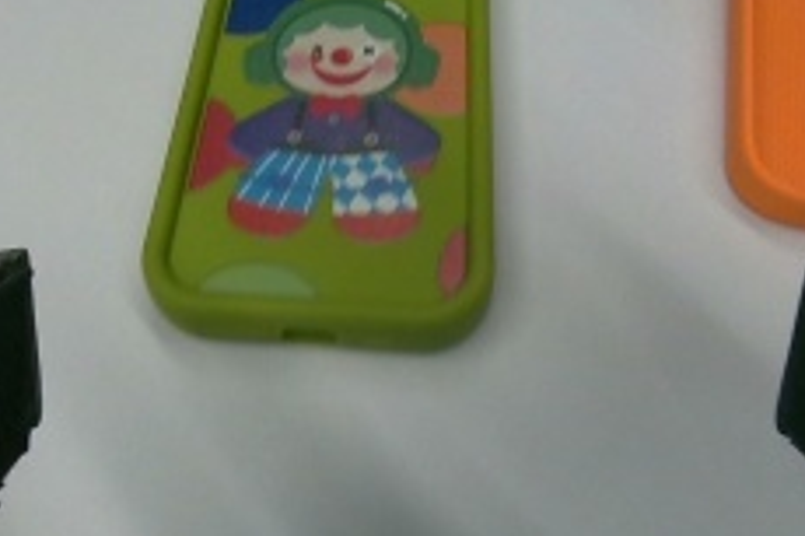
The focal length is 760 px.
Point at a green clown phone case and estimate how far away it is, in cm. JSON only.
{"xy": [320, 232], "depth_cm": 16.7}
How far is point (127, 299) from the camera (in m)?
0.174
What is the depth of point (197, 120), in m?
0.187
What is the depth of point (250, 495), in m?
0.149
